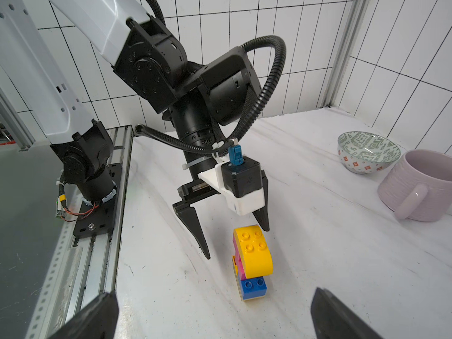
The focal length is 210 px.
distance, fingertips to the yellow oblong brick at pixel (253,253)	166 millimetres
the blue square brick at pixel (253,286) left/right of gripper	right
range to the blue square brick at pixel (253,286)	277 millimetres
